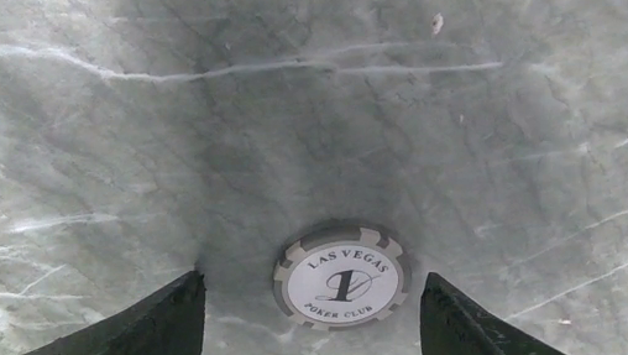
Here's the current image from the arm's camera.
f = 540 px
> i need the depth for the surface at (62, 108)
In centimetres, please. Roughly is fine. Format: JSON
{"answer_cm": 12}
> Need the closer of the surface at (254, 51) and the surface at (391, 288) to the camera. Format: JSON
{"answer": "surface at (254, 51)"}
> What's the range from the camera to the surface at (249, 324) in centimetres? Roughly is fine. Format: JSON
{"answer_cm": 16}
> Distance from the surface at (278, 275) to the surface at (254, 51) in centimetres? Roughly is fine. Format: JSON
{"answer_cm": 6}
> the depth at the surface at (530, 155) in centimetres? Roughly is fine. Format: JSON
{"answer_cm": 13}
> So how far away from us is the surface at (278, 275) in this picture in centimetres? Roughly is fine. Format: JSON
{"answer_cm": 15}
